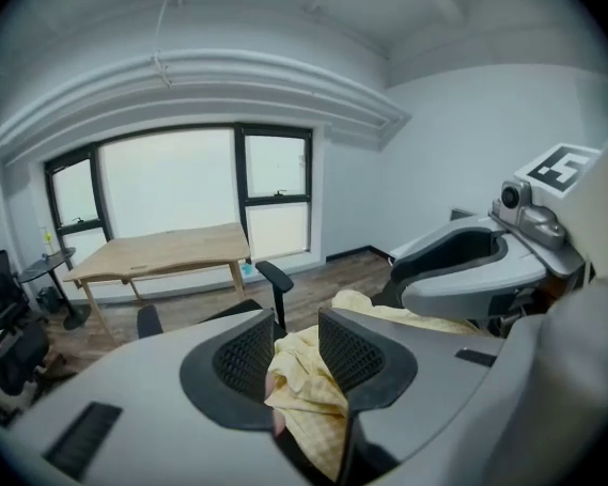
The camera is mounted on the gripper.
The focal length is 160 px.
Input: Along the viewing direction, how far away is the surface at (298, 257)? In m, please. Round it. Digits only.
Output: 2.4
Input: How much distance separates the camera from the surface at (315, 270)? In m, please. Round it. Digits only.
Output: 2.3
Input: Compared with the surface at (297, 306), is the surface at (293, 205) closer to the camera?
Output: no
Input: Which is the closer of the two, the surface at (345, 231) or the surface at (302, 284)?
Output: surface at (302, 284)
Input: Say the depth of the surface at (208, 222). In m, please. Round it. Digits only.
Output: 1.8
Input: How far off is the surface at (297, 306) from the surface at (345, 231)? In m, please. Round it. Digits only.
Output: 1.3
